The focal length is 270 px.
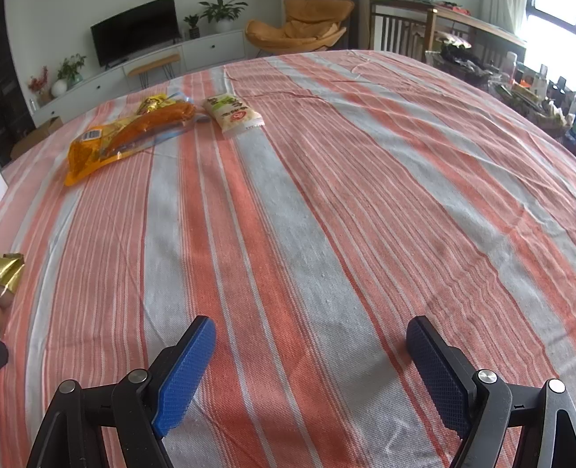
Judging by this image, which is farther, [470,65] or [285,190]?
[470,65]

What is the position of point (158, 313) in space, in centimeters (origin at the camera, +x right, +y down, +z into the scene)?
(-6.8, 4.0, 12.7)

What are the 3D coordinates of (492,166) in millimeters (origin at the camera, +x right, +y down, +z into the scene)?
(183, -64, 190)

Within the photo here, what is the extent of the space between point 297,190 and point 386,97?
0.212 meters

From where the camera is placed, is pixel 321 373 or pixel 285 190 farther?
pixel 285 190

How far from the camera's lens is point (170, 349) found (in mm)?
85

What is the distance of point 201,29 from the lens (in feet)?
6.546

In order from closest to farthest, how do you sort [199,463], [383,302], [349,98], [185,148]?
[199,463] → [383,302] → [185,148] → [349,98]

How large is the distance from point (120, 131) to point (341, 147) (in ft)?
0.770

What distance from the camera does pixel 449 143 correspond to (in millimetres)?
216

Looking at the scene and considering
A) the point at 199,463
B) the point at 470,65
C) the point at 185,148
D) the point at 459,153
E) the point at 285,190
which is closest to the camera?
the point at 199,463

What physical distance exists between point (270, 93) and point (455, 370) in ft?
1.105

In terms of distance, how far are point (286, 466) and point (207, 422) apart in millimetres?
37

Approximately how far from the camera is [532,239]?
134 millimetres

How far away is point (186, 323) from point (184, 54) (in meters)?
2.716

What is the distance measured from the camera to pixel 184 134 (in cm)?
25.7

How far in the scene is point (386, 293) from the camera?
0.125m

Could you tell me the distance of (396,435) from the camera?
8.0cm

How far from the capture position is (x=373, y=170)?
0.190 meters

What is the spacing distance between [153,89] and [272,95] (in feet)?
0.894

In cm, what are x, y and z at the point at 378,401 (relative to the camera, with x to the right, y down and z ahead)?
(3.6, 6.8, 9.1)

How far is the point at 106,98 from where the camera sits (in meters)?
1.977

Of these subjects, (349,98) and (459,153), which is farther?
(349,98)
